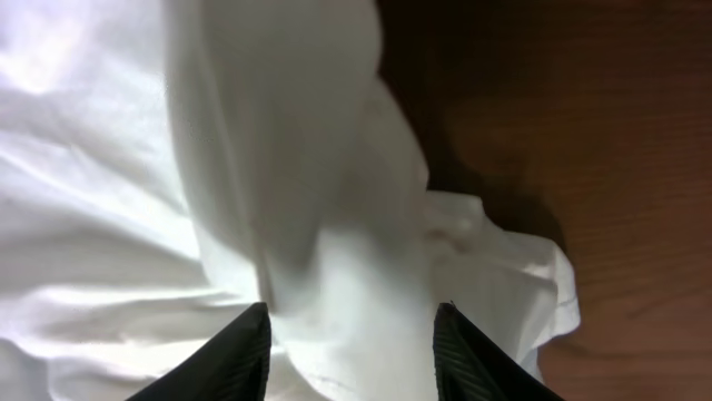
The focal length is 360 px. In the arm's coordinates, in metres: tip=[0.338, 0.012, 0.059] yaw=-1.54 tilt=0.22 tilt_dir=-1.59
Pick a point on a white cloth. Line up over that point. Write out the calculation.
White cloth: at (297, 222)
Going straight down, the gripper lands at: (333, 268)
Gap right in the picture ≈ -0.011 m
Gap up in the picture ≈ 0.013 m
Picture right, in the arm's axes = (cos(yaw), sin(yaw)) = (cos(-1.54), sin(-1.54)) = (0.031, -1.000)
Picture up, in the arm's axes = (-sin(yaw), cos(yaw)) = (1.000, 0.031)
Move = gap right × picture right + gap up × picture up = -0.011 × (0.031, -1.000) + 0.013 × (1.000, 0.031) = (0.013, 0.011) m
New position = tip + move = (0.338, 0.012) + (0.013, 0.011) = (0.351, 0.023) m
Distance to move = √(0.013² + 0.011²) = 0.017 m
Already lined up (within 0.02 m)? 0.017 < 0.02, so yes
